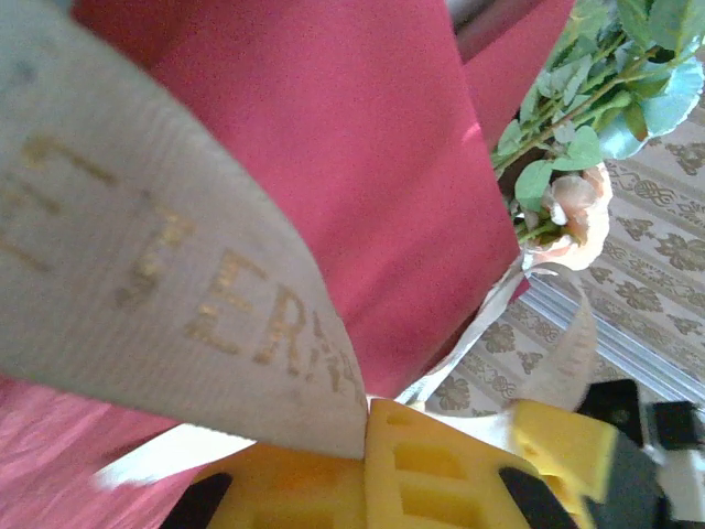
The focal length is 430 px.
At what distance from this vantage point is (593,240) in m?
0.317

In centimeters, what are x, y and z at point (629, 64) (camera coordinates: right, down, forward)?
(15.7, -11.5, 24.3)

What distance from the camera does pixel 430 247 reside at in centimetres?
16.4

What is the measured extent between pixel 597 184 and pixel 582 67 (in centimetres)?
13.2

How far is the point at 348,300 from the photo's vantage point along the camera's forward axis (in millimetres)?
149

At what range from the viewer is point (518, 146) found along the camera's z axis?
232 millimetres

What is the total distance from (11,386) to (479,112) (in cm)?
14.7

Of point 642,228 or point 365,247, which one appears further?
point 642,228

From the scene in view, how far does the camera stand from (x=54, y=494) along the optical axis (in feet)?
0.354

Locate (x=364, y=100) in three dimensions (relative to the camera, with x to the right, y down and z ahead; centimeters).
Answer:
(0.2, -4.0, 10.4)

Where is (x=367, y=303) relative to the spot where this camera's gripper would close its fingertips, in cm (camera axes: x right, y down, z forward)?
(0.2, -2.0, 6.5)

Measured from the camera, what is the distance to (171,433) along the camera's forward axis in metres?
0.125

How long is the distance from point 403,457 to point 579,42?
0.752 feet

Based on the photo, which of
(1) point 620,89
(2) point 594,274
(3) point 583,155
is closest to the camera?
(1) point 620,89

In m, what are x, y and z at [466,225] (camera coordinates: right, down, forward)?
(0.044, -0.016, 0.171)

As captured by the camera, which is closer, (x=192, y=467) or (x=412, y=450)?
(x=412, y=450)

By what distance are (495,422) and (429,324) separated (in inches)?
1.97

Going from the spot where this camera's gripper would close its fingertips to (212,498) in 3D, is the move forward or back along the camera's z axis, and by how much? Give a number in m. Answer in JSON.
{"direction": "back", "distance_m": 0.036}

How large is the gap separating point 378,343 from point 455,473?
0.373 feet

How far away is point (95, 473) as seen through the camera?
0.114 metres

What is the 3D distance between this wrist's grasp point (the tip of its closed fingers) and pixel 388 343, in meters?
0.093

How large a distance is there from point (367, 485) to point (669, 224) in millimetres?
605

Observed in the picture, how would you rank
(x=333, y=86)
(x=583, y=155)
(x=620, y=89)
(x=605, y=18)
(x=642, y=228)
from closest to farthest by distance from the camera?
1. (x=333, y=86)
2. (x=605, y=18)
3. (x=620, y=89)
4. (x=583, y=155)
5. (x=642, y=228)

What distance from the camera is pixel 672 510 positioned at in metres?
0.181

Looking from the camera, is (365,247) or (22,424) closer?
(22,424)

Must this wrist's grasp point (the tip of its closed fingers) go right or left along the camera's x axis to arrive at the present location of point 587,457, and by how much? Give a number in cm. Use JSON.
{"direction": "right", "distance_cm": 8.2}

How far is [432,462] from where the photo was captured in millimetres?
72
